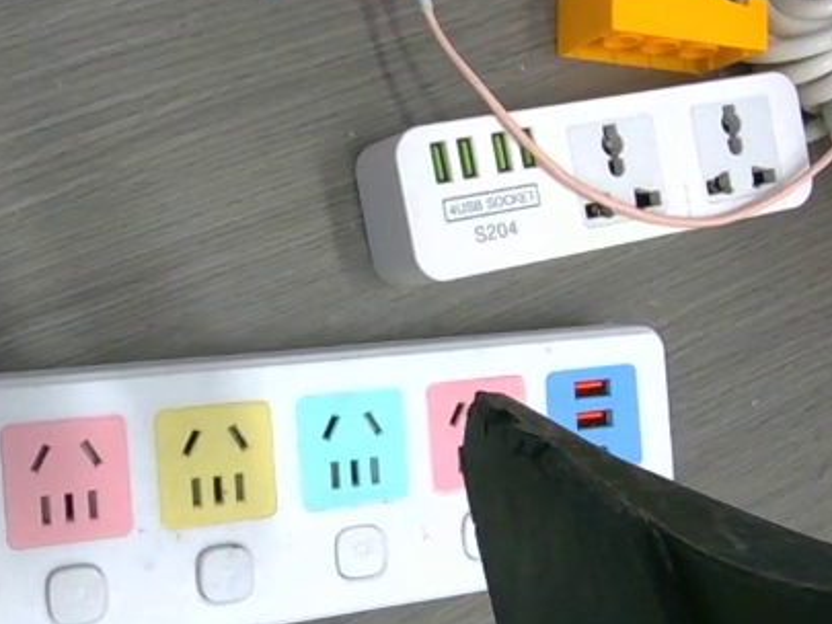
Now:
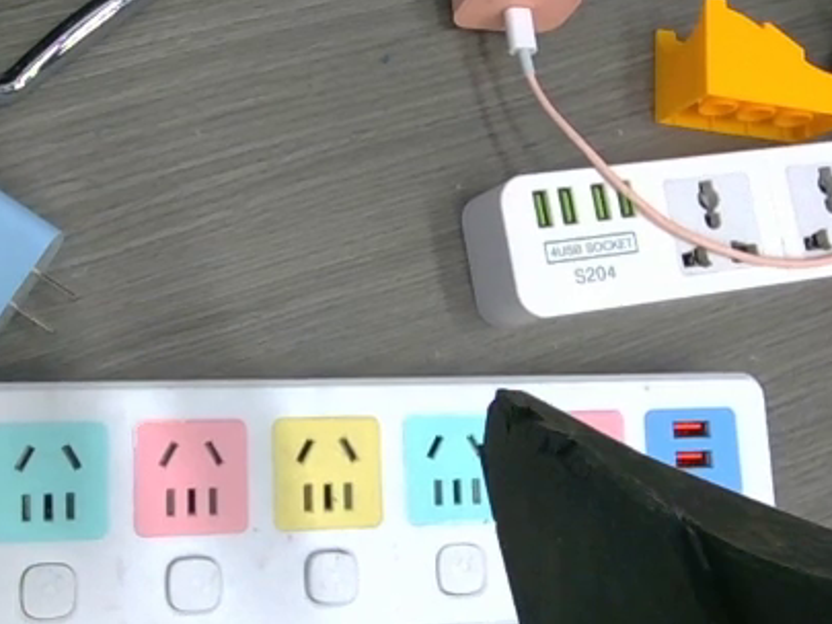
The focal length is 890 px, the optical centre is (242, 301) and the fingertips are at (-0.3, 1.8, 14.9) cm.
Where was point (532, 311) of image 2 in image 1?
[431, 274]
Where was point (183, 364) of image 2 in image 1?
[55, 347]
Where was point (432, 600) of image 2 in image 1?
[331, 586]
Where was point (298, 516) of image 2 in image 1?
[187, 512]
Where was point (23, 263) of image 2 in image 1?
out of view
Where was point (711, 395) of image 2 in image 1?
[613, 352]
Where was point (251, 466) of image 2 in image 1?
[133, 464]
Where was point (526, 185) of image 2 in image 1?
[424, 137]
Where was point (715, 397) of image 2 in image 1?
[617, 354]
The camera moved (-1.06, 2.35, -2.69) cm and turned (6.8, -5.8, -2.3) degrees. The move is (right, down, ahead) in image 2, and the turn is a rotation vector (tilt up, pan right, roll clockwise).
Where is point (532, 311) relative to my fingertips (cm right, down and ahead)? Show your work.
Match in image 1: (431, 274)
Lens distortion: small
Without the rotation = (431, 274) rotated by (-6.8, 5.8, 2.3) degrees = (527, 390)
Parallax in y = 390 - 311 = 79 px
Pixels from centre = 390 - 301 = 89 px
Depth = (focal length · move down - pixels from centre · move ahead) / parallax = (890 · 2.35 - 89 · (-2.69)) / 79 = (2091.5 - (-239.41)) / 79 = 2330.91 / 79 = 29.5 cm
Right of the camera = (x - centre x) · depth / focal length = (532 - 242) · 29.5 / 890 = 9.6 cm
Down from the camera = (y - centre y) · depth / focal length = (311 - 301) · 29.5 / 890 = 0.3 cm
Offset = (right, down, depth) - fingertips = (9.6, 0.3, 29.5) - (-0.3, 1.8, 14.9) = (9.9, -1.5, 14.6) cm
Between the fingers? no
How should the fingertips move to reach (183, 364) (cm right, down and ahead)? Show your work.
Match in image 1: (55, 347)
Lens distortion: small
Without the rotation = (55, 347) rotated by (-6.8, 5.8, 2.3) degrees = (142, 447)
Parallax in y = 447 - 364 = 83 px
Pixels from centre = 447 - 301 = 146 px
Depth = (focal length · move down - pixels from centre · move ahead) / parallax = (890 · 2.35 - 146 · (-2.69)) / 83 = (2091.5 - (-392.74)) / 83 = 2484.24 / 83 = 29.9 cm
Right of the camera = (x - centre x) · depth / focal length = (183 - 242) · 29.9 / 890 = -2.0 cm
Down from the camera = (y - centre y) · depth / focal length = (364 - 301) · 29.9 / 890 = 2.1 cm
Offset = (right, down, depth) - fingertips = (-2.0, 2.1, 29.9) - (-0.3, 1.8, 14.9) = (-1.7, 0.3, 15.0) cm
Between the fingers? no
